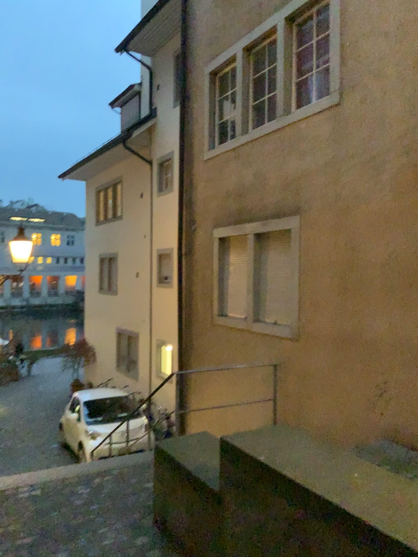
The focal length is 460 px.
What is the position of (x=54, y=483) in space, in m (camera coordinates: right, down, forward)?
(-1.45, 1.99, 4.38)

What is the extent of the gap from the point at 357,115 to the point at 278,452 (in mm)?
3719

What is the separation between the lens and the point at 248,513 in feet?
8.53

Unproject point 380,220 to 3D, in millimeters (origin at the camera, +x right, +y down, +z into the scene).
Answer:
(1723, -525, 4609)

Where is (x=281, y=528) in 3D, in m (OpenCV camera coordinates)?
(0.37, 1.30, 2.35)

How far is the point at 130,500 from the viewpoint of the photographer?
4.02 m

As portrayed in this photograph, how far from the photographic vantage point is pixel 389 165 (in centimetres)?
452

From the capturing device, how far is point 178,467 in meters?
3.40

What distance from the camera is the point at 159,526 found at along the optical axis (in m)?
3.57

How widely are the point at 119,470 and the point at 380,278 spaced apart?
3263mm

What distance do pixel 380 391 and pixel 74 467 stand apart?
10.6 ft

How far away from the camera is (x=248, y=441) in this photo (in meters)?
2.74

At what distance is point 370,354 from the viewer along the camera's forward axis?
472 centimetres

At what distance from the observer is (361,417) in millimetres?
4809

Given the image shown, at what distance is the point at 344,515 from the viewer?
2008 millimetres
